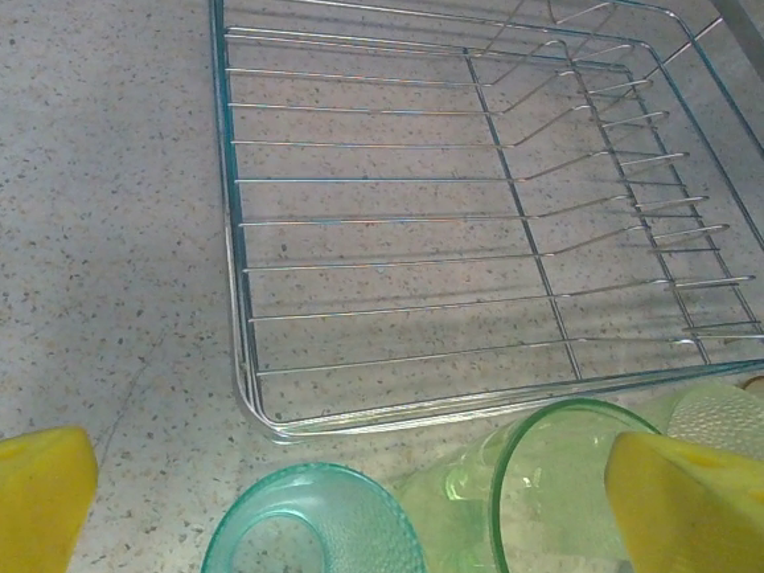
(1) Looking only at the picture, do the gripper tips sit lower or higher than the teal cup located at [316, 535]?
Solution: higher
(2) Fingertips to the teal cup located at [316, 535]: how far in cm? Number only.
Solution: 19.3
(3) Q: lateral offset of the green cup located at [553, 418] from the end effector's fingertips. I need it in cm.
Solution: right 7.1
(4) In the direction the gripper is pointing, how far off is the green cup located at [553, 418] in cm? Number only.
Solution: 6.8
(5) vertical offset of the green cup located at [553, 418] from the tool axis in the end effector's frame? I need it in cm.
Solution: down 5.4
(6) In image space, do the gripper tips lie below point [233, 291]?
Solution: yes
